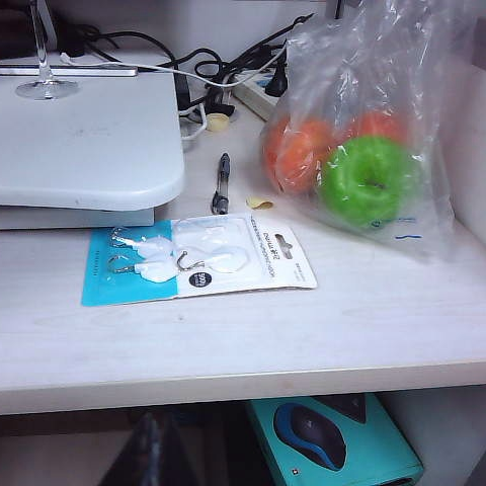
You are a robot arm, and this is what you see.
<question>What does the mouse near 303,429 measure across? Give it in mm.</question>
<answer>50 millimeters</answer>
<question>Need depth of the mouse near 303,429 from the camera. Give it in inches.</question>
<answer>20.9 inches</answer>
